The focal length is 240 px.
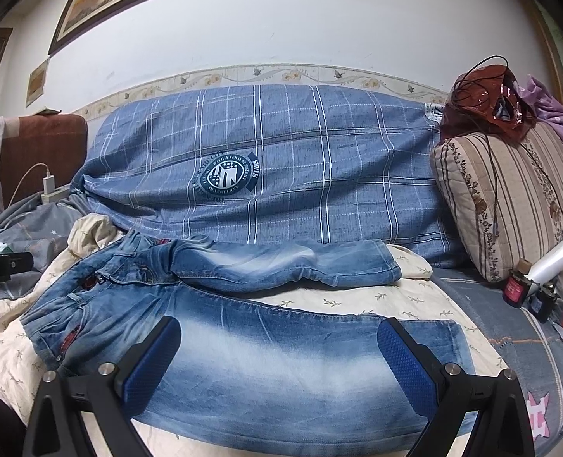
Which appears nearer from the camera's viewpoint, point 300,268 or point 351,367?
point 351,367

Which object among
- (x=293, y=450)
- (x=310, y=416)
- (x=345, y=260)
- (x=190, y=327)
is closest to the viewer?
(x=293, y=450)

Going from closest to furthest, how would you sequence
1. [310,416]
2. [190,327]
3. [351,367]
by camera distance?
[310,416], [351,367], [190,327]

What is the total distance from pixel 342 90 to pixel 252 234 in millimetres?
471

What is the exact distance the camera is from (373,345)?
8.68 inches

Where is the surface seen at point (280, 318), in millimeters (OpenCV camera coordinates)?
(-1, 111, 278)

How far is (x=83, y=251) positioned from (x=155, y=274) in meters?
0.256

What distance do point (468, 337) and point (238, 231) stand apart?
0.477m

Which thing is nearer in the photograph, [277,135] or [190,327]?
[190,327]

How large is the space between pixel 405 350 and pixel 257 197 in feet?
1.557

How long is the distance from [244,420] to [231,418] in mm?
11

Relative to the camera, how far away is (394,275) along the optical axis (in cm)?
34.1

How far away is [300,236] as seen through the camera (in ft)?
1.627

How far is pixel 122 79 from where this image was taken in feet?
2.505

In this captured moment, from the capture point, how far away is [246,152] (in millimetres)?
558

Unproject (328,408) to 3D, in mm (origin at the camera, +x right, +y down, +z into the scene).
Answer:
(42, 153, 159)

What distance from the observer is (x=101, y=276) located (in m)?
0.334

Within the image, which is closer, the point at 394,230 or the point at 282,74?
the point at 394,230

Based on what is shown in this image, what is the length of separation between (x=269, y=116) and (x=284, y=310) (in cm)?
46.9

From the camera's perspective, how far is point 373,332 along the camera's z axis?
0.776 feet

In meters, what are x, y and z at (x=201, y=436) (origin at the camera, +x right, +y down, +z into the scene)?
(-0.062, 0.160, 0.123)

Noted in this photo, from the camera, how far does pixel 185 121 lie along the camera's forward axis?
56.5cm

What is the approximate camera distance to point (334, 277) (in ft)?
1.114
